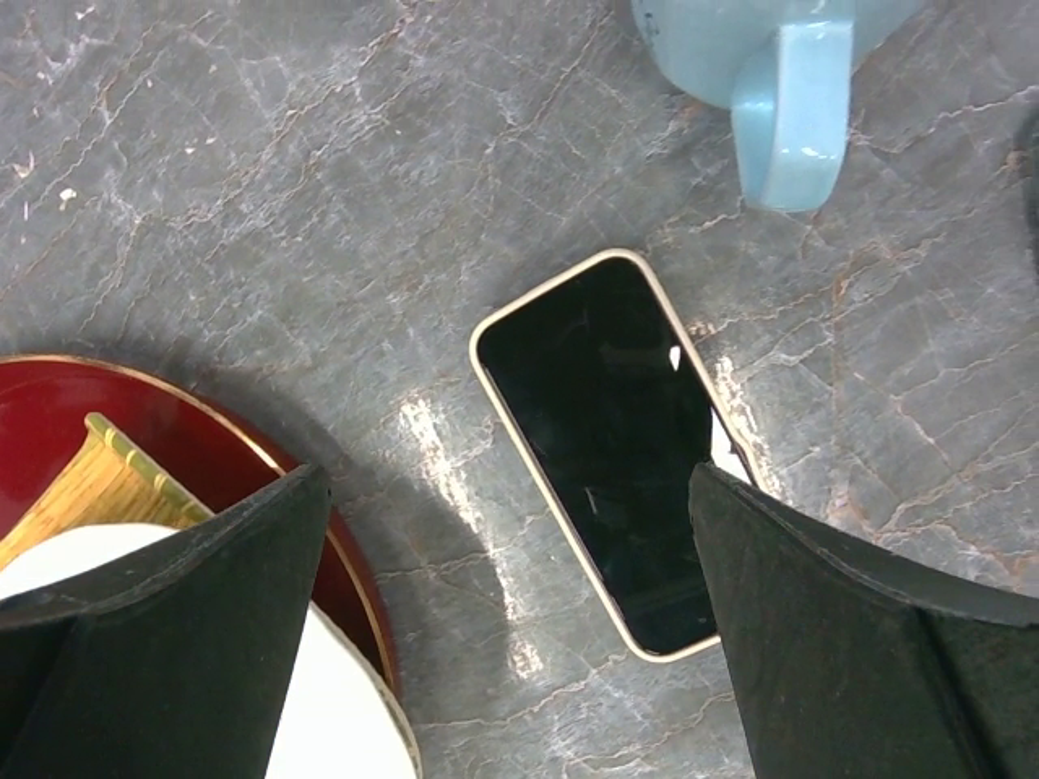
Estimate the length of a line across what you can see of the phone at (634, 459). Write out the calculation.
Real span ≈ 7.2 cm
Edge pixels: (551, 506), (720, 413)
Apparent span = sqrt((720 - 551)^2 + (506 - 413)^2) = 193 px
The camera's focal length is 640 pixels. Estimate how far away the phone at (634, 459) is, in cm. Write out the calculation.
Distance from the camera = focal length * real span / apparent span = 640 * 7.2 / 193 = 23.9 cm
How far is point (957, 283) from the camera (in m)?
0.222
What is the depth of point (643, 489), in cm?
23.9
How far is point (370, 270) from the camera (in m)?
0.259
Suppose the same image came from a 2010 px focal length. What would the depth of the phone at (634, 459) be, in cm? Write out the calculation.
Distance from the camera = focal length * real span / apparent span = 2010 * 7.2 / 193 = 75.0 cm
